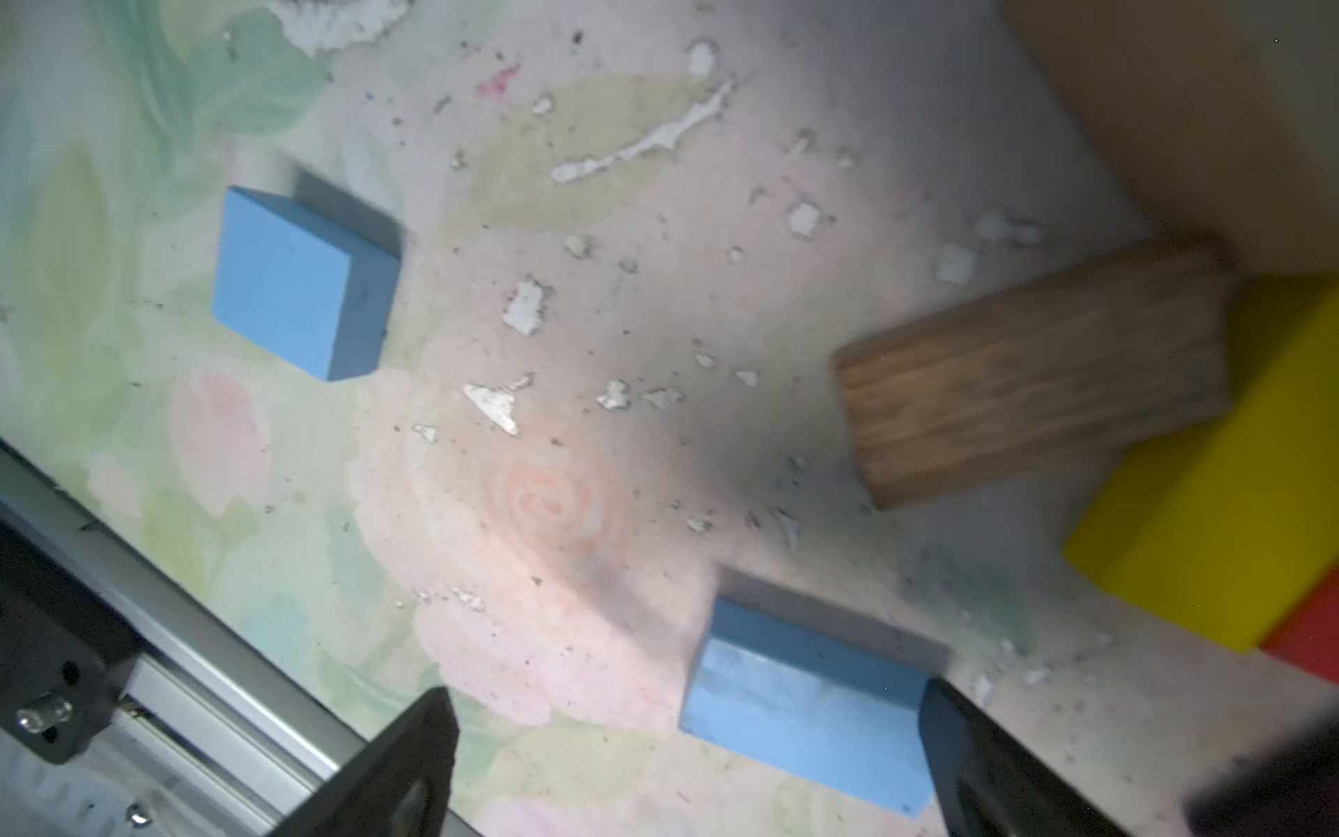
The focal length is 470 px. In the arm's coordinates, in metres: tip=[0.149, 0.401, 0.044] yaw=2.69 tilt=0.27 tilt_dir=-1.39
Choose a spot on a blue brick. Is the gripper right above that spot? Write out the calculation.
Blue brick: pixel (816, 707)
Where the gripper would land: (691, 645)
Gap right in the picture ≈ 0.029 m
Gap up in the picture ≈ -0.010 m
Picture right, in the arm's axes = (cos(yaw), sin(yaw)) = (cos(2.69), sin(2.69)) = (-0.900, 0.436)
Picture up, in the arm's axes = (-sin(yaw), cos(yaw)) = (-0.436, -0.900)
Move = gap right × picture right + gap up × picture up = 0.029 × (-0.900, 0.436) + (-0.010) × (-0.436, -0.900) = (-0.022, 0.022) m
Goal = tip + move = (0.149, 0.401) + (-0.022, 0.022) = (0.127, 0.423) m
Length of the move = √((-0.022)² + 0.022²) = 0.031 m
Lined up (within 0.02 m)? 0.031 ≥ 0.02, so no
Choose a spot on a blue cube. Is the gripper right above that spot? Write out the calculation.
Blue cube: pixel (304, 283)
Where the gripper would land: (691, 645)
Gap right in the picture ≈ -0.083 m
Gap up in the picture ≈ 0.077 m
Picture right, in the arm's axes = (cos(yaw), sin(yaw)) = (cos(2.69), sin(2.69)) = (-0.900, 0.436)
Picture up, in the arm's axes = (-sin(yaw), cos(yaw)) = (-0.436, -0.900)
Move = gap right × picture right + gap up × picture up = -0.083 × (-0.900, 0.436) + 0.077 × (-0.436, -0.900) = (0.041, -0.105) m
Goal = tip + move = (0.149, 0.401) + (0.041, -0.105) = (0.190, 0.296) m
Length of the move = √(0.041² + (-0.105)²) = 0.113 m
Lined up (within 0.02 m)? 0.113 ≥ 0.02, so no
